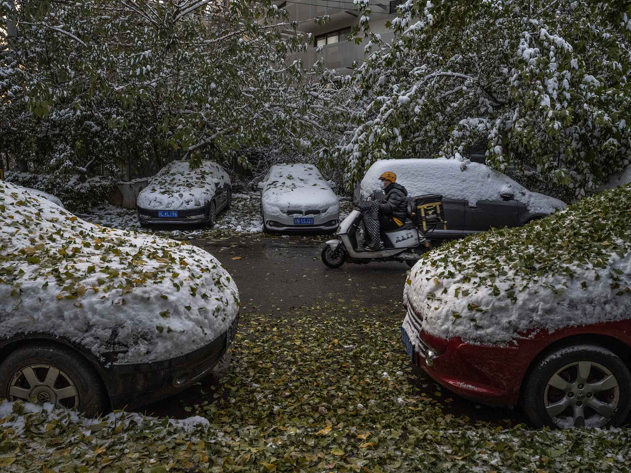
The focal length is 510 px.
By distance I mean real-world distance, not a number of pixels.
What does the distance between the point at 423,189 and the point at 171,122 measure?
8.03 meters

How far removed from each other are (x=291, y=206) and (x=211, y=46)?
6421 millimetres

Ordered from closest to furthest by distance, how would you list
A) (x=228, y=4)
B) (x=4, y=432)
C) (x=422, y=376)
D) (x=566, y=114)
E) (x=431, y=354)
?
(x=4, y=432), (x=431, y=354), (x=422, y=376), (x=566, y=114), (x=228, y=4)

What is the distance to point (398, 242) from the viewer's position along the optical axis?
310 inches

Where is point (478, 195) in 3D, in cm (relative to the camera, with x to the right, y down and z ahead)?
(300, -76, 937)

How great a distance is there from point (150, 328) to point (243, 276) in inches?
181

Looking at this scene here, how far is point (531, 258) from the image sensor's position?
11.9 feet

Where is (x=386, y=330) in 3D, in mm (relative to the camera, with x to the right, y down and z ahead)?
(765, 1012, 5446)

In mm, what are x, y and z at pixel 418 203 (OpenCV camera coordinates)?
(1598, -507, 7857)

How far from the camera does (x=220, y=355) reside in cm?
386

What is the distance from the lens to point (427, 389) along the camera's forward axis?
13.4 ft

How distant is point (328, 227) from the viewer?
11.3 meters

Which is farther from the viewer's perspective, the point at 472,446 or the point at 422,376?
the point at 422,376

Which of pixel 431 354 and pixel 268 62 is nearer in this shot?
pixel 431 354

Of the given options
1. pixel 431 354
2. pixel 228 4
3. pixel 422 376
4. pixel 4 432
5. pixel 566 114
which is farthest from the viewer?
pixel 228 4

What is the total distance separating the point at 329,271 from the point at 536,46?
577 cm

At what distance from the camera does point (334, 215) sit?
449 inches

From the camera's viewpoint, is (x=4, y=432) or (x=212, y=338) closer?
(x=4, y=432)

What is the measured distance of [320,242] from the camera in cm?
1078

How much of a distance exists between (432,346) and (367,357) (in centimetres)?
117

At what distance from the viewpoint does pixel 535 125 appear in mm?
10261

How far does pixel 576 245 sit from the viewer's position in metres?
3.66

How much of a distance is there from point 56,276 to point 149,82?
10237mm
